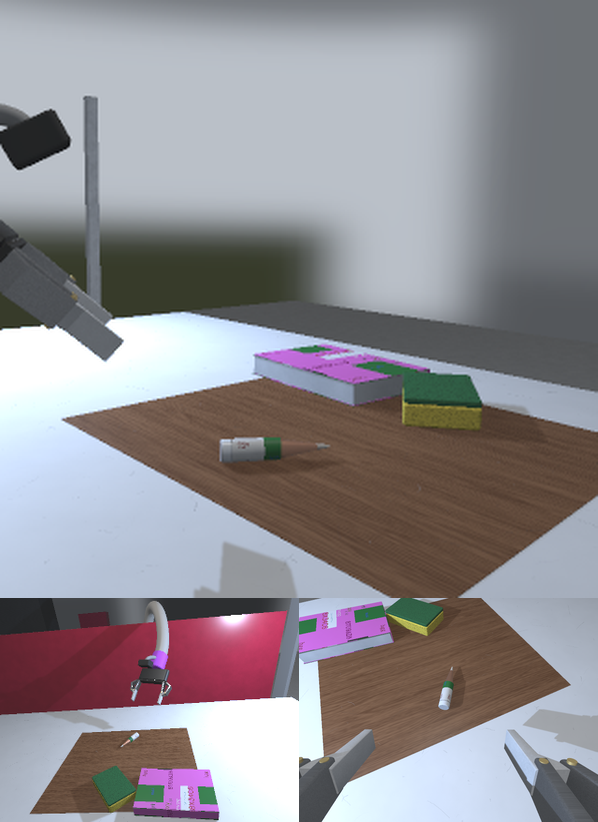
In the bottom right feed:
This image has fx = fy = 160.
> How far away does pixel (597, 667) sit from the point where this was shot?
30.6 cm
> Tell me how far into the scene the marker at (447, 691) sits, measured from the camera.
25.9 cm
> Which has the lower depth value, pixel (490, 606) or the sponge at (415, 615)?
the sponge at (415, 615)
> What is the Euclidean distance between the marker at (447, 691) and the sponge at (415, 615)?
21.1 cm
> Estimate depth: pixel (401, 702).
27.2 cm
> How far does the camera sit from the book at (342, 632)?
32.6 cm
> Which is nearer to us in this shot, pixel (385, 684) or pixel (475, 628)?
pixel (385, 684)
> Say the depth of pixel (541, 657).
32.0 cm
